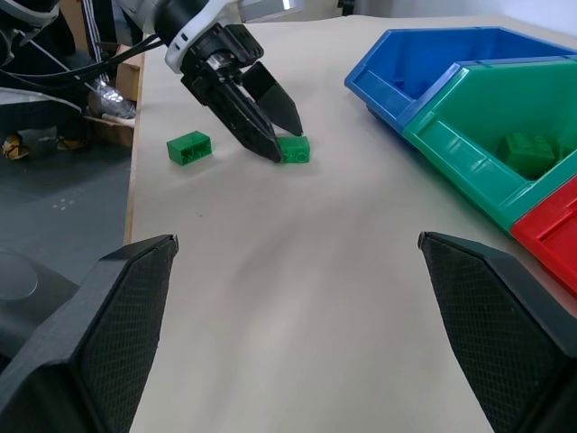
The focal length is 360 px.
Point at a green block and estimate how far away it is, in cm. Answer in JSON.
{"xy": [189, 148], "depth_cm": 28.1}
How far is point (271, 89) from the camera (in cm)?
32.0
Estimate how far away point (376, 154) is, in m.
0.312
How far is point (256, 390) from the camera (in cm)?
15.6
